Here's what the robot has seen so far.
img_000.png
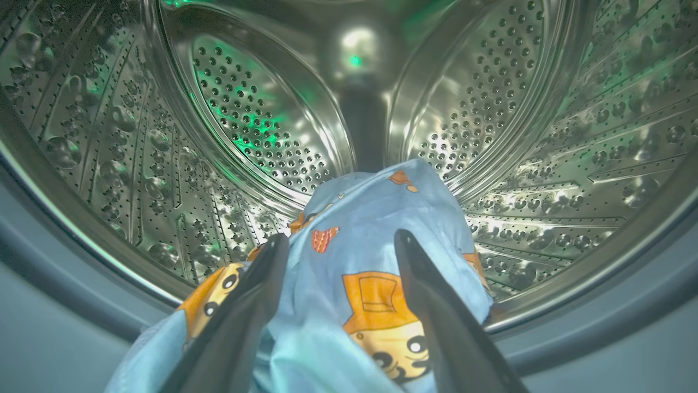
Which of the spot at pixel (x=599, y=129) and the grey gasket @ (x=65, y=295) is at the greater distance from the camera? the spot at pixel (x=599, y=129)
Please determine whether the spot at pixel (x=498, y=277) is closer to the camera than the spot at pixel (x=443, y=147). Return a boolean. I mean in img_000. true
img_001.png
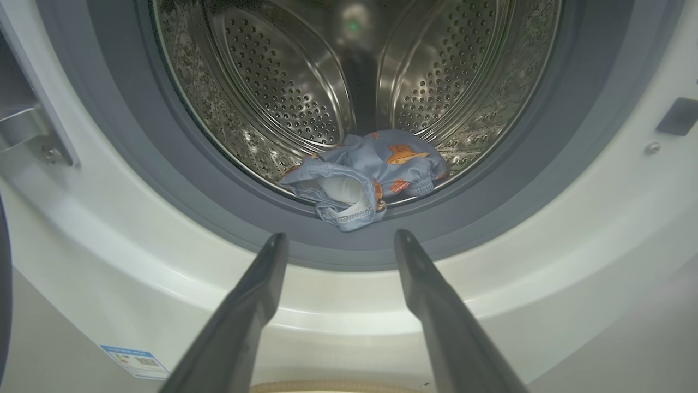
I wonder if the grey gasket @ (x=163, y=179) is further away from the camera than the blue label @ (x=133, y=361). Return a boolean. false
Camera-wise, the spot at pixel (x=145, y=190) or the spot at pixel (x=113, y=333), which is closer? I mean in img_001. the spot at pixel (x=145, y=190)
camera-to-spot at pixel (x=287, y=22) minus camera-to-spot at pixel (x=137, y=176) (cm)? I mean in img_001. 23.6cm
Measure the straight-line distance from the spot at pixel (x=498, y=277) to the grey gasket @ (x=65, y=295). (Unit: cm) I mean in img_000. 33.3cm
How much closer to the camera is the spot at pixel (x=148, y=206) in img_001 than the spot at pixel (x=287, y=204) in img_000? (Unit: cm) 25.2cm
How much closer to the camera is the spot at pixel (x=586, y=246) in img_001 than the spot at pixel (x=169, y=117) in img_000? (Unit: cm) 13.5cm
